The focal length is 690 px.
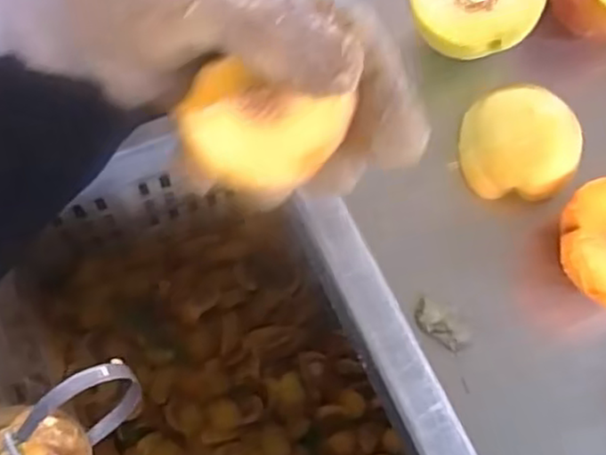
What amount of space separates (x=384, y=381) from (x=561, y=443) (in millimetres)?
112

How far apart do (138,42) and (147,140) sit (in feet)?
0.92

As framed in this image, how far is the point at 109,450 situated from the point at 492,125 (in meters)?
0.43

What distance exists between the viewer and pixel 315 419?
2.119ft

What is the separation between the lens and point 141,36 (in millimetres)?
209

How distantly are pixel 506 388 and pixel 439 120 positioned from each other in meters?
0.17

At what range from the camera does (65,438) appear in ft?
0.60

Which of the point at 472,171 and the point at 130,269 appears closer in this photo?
the point at 472,171

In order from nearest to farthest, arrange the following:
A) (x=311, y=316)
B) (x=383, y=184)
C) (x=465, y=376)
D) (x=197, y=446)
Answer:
1. (x=465, y=376)
2. (x=383, y=184)
3. (x=197, y=446)
4. (x=311, y=316)

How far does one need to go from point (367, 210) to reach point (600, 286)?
0.520ft

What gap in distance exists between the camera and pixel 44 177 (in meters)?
0.40

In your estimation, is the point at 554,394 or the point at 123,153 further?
the point at 123,153

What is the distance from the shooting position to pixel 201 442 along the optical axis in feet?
1.96

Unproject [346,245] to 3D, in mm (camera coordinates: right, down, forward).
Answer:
(18, 8, 295)

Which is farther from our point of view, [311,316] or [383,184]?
[311,316]

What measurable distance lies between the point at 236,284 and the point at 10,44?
0.42 m

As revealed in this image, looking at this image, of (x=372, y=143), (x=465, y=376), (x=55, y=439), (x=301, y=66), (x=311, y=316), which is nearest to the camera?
(x=55, y=439)

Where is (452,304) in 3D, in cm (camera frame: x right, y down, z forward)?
(7.3, 3.8, 34.4)

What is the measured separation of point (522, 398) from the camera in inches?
13.36

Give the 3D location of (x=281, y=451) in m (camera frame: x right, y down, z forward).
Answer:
(-0.020, 0.204, 0.627)

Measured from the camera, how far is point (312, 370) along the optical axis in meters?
0.66

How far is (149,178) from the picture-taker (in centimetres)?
52.9

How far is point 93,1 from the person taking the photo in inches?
7.97
